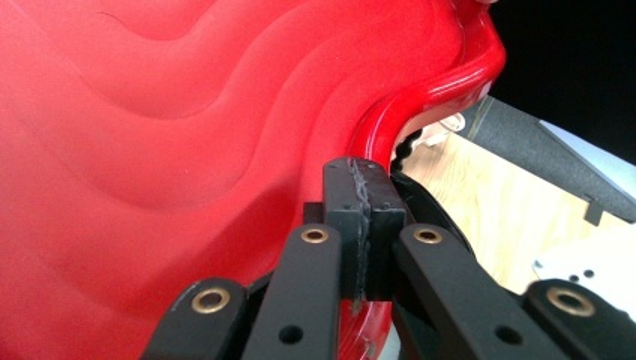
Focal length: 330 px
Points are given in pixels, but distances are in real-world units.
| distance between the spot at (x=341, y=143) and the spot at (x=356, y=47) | 5.3 centimetres. |
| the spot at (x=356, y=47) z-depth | 15.7 centimetres. |
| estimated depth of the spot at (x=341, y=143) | 13.9 centimetres. |
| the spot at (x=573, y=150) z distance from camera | 152.1 centimetres. |
